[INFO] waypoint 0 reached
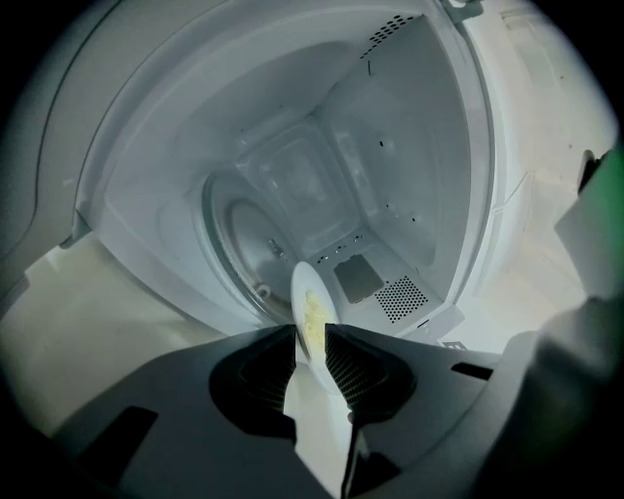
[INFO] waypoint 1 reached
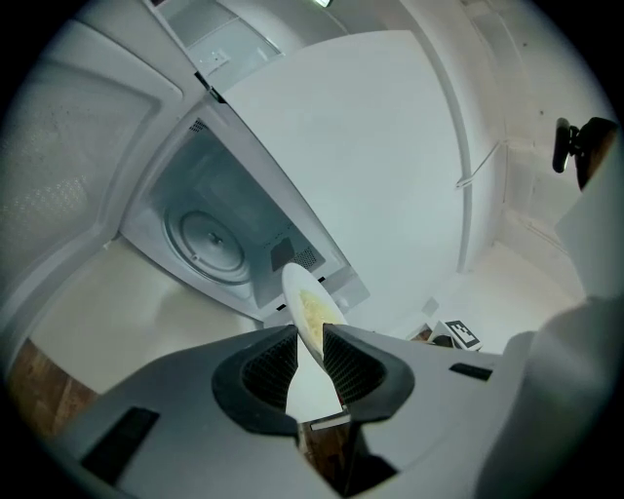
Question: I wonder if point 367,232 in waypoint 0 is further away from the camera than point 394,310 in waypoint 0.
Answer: yes

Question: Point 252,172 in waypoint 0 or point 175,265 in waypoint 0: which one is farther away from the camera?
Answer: point 252,172 in waypoint 0

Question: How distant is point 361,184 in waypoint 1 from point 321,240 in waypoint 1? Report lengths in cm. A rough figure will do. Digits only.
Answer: 51

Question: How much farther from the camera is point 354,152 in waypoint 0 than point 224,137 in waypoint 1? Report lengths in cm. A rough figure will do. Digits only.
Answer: 10

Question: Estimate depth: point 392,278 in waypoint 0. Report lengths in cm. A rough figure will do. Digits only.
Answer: 24

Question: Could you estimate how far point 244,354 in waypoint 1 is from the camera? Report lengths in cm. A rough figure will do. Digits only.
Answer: 6

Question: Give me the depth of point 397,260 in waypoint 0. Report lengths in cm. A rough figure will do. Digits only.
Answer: 26

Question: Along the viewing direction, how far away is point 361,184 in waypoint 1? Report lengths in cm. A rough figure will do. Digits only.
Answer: 61

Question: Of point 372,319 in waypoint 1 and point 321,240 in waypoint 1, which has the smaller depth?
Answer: point 321,240 in waypoint 1

